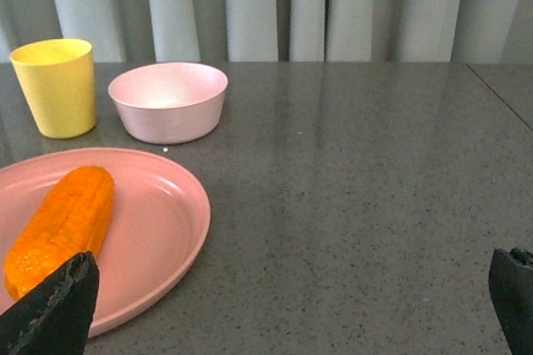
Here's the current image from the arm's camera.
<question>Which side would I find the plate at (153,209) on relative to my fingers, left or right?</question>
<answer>Left for the plate at (153,209).</answer>
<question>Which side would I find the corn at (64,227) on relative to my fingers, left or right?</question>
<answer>Left for the corn at (64,227).</answer>
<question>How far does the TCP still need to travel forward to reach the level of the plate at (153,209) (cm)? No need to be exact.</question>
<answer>Something like 23 cm.</answer>
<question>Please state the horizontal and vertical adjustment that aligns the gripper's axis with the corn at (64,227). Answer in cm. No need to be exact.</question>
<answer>To line the gripper up with the corn at (64,227) in its own frame, it should move 12 cm to the left and 12 cm down.</answer>
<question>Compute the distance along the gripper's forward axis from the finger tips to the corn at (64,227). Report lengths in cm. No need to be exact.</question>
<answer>Something like 16 cm.</answer>
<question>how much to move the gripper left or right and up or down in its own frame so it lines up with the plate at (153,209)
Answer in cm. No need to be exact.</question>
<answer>It's 8 cm to the left and 16 cm down.</answer>
